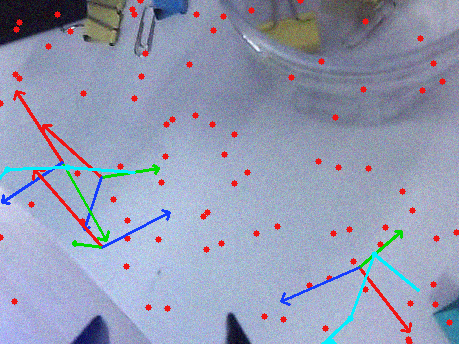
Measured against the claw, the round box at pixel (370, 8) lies right.
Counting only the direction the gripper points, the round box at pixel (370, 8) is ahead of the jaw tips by 0.14 m.
